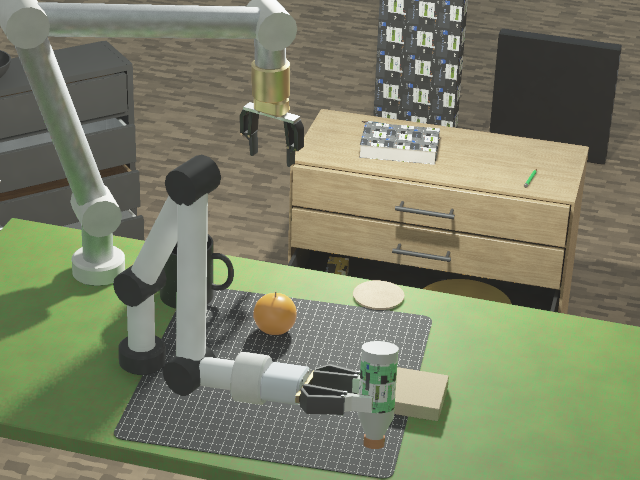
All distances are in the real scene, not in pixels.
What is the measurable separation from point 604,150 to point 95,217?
8.296ft

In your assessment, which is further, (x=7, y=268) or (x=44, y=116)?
(x=7, y=268)

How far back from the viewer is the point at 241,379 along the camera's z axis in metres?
2.266

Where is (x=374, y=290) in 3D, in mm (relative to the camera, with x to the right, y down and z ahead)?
(91, 85, 2703)

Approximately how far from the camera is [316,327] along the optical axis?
260.8cm

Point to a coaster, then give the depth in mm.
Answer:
[378,295], 2690 mm

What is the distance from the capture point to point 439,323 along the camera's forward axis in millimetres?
2633

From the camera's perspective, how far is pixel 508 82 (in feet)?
15.794

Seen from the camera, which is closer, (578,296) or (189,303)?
(189,303)

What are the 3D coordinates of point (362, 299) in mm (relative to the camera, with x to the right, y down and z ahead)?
(71, 99, 2678)

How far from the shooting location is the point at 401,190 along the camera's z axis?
3581mm

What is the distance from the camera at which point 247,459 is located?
2.311 m

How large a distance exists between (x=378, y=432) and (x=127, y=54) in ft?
11.154

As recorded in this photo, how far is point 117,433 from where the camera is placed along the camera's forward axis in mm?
2351

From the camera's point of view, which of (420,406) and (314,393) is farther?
(420,406)

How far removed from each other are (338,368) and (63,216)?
1753 mm

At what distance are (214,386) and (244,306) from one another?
369 mm

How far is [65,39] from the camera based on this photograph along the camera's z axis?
18.187ft
